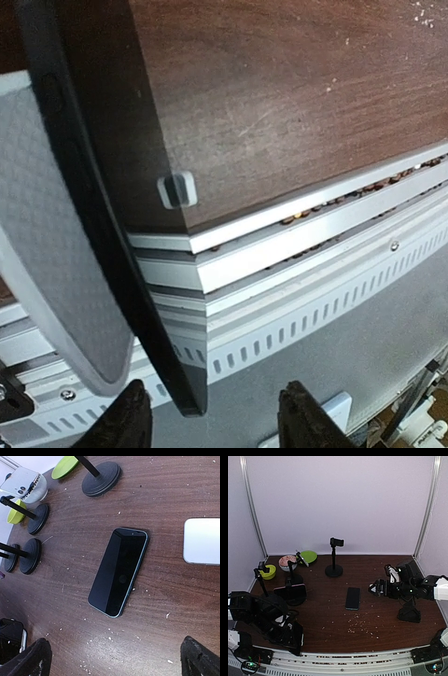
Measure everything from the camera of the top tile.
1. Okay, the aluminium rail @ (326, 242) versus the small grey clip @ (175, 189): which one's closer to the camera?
the small grey clip
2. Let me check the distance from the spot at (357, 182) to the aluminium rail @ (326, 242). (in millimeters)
roughly 47mm
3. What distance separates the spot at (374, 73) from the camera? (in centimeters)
roughly 17.3cm
